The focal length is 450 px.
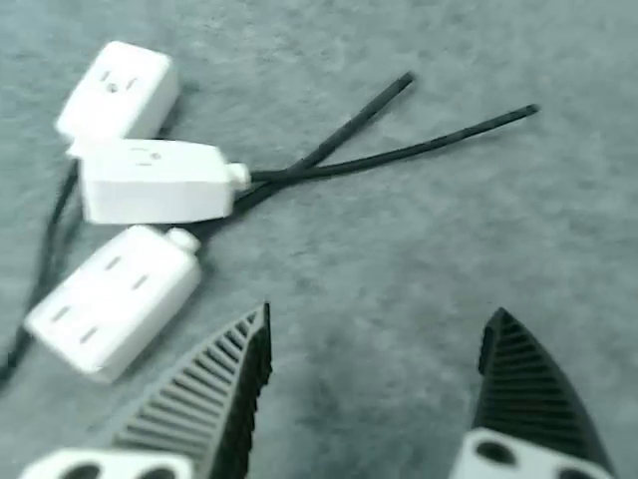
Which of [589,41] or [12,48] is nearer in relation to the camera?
[12,48]

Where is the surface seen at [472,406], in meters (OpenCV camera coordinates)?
(0.048, 0.051, 0.140)

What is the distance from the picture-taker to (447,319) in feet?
0.492

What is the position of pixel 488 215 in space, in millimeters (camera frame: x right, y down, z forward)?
(63, -10, 165)

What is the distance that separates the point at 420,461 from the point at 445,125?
0.122m

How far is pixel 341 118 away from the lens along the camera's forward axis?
0.178 meters

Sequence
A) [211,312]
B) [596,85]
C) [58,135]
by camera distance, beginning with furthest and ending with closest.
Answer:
[596,85], [58,135], [211,312]

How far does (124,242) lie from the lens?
5.22 inches

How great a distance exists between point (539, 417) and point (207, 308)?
99 millimetres

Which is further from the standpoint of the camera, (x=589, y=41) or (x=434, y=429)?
(x=589, y=41)

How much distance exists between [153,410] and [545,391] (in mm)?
77

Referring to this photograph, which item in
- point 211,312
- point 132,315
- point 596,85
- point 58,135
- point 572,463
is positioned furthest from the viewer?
point 596,85

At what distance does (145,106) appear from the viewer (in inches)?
6.32

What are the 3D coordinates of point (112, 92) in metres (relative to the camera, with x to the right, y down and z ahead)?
(-0.072, -0.052, 0.159)

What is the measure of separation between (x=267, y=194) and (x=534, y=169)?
0.340ft

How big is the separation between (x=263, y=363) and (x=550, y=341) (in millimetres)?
97

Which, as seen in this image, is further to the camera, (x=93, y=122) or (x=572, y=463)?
(x=93, y=122)

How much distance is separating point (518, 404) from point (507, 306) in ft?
0.235

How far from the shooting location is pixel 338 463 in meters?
0.132

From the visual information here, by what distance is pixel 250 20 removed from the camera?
19.4 cm

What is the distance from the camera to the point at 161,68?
16.5 cm

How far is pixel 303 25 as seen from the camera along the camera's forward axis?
0.641ft

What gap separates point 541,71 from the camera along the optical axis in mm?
194
